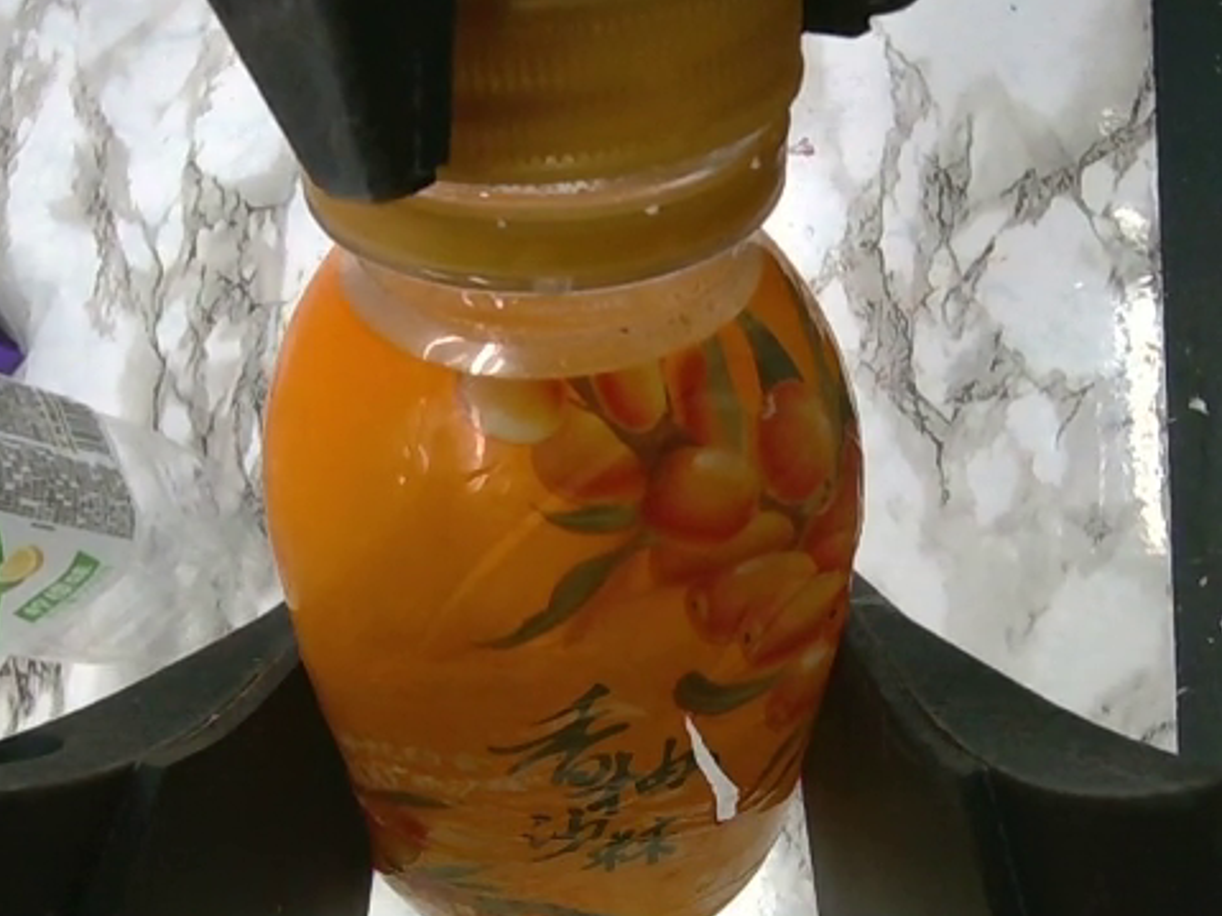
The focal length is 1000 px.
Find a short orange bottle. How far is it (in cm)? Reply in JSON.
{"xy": [559, 577], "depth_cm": 8.0}
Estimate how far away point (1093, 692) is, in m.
0.269
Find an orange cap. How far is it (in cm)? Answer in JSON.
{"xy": [611, 42], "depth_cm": 6.0}
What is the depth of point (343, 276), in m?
0.082
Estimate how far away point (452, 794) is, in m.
0.095
